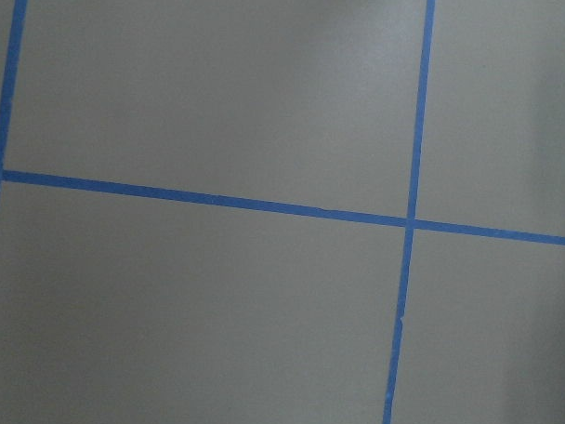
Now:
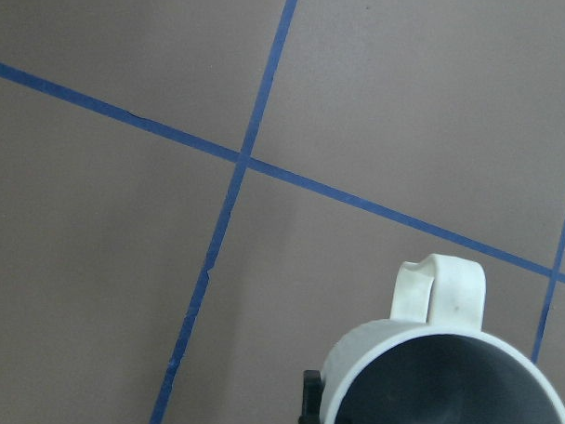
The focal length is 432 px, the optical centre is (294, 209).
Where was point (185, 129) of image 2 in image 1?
[320, 197]
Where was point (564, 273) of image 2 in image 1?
out of view
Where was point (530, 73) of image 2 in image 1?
out of view
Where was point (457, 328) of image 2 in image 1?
out of view
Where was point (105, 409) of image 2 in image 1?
out of view
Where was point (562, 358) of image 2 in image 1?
out of view
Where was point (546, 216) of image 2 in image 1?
out of view
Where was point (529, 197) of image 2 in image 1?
out of view
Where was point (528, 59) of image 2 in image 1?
out of view
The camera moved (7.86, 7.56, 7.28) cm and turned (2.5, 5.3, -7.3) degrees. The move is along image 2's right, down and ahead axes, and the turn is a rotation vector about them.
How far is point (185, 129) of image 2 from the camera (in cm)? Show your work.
Same point in image 1: (320, 197)
Lens distortion: small
With the camera's turn undone = (320, 197) rotated by (-2.5, -5.3, 7.3) degrees = (280, 217)
Shift in x = 280 − 185 = 95 px
Pixels from centre = 280 − 294 = -14 px
Depth = (focal length × move right − pixels from centre × move ahead) / shift = (432 × 7.86 − (-14) × 7.28) / 95 = (3395.52 − (-101.92)) / 95 = 3497.44 / 95 = 36.8 cm
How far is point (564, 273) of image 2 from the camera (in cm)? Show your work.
Same point in image 1: out of view, so can't triangulate
Estimated depth ≈ 51.1 cm
